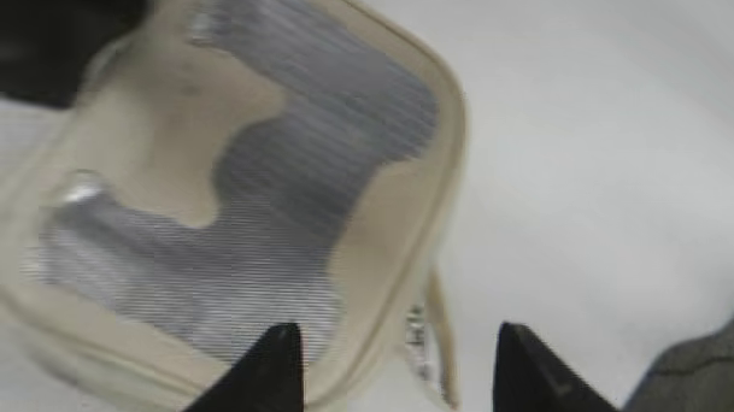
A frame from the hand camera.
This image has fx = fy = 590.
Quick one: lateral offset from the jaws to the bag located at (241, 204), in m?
That's 0.059 m to the left.

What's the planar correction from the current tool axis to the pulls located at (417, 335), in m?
It's 0.015 m to the right and 0.128 m down.

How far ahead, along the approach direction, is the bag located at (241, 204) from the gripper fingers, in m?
Still 0.113 m.

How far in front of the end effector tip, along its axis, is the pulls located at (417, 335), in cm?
The pulls located at (417, 335) is 21.1 cm ahead.

